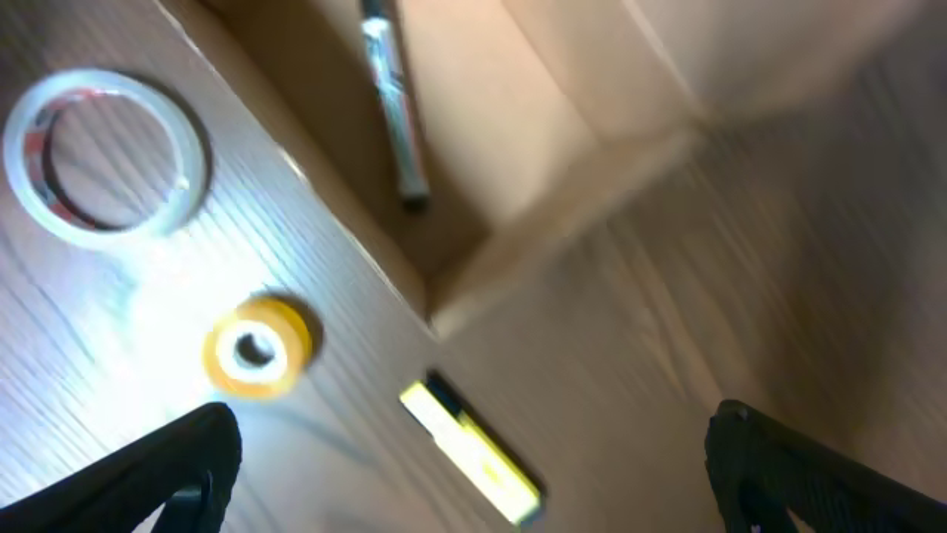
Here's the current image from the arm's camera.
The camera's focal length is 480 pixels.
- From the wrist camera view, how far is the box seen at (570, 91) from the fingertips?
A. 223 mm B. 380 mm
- A. 223 mm
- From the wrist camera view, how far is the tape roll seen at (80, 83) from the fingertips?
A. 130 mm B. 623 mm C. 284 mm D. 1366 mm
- C. 284 mm
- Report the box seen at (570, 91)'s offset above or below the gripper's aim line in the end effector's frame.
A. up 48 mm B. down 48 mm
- A. up 48 mm
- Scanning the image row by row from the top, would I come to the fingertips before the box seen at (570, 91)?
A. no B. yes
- A. no
